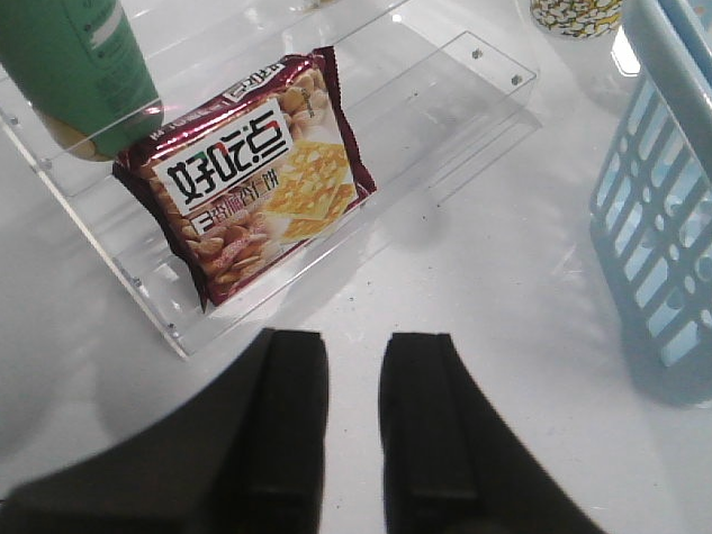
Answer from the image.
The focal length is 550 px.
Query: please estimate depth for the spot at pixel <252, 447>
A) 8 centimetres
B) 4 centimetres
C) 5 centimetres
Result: A)
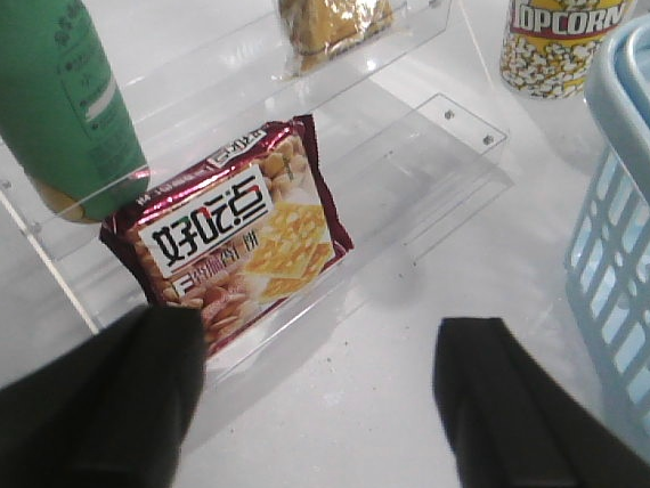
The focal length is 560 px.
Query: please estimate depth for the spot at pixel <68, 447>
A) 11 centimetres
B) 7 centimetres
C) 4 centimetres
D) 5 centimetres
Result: B)
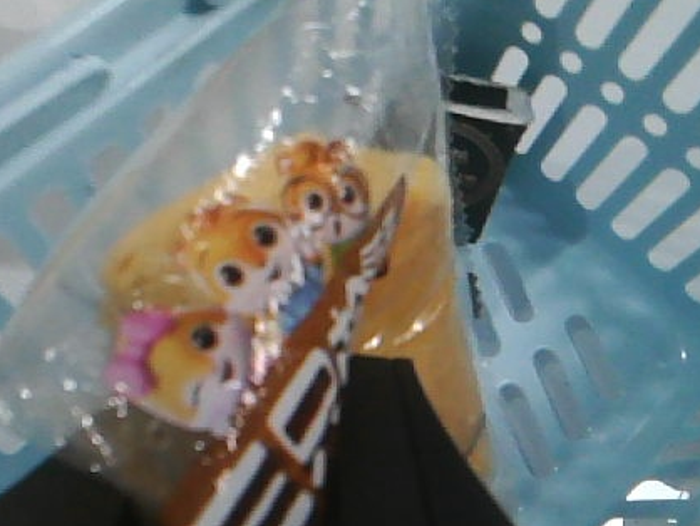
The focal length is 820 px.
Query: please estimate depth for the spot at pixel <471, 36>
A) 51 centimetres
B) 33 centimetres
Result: B)
